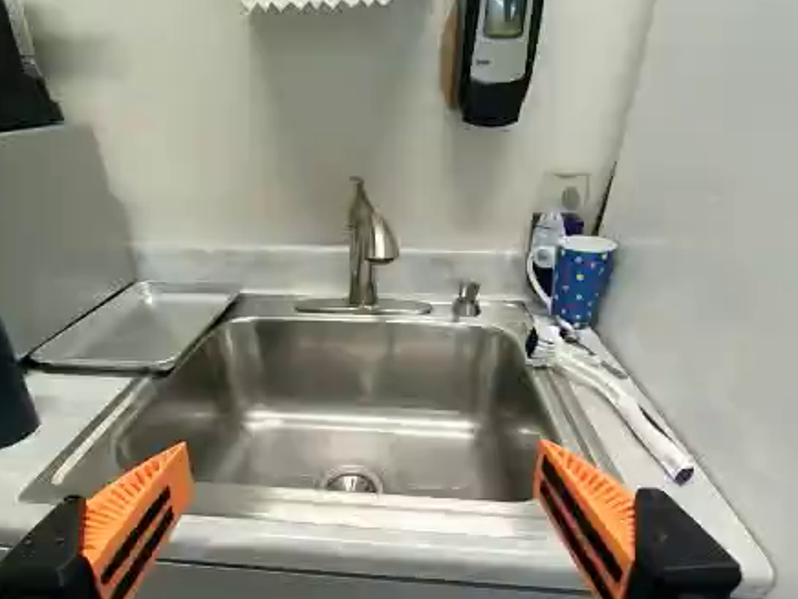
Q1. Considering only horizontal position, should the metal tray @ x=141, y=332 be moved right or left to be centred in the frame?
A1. Right.

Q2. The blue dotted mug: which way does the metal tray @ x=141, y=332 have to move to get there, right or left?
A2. Right.

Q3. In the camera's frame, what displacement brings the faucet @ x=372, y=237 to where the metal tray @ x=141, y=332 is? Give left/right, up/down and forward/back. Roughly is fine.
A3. 41 cm left, then 16 cm down, then 2 cm forward.

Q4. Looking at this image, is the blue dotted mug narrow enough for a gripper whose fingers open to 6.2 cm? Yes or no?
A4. No.

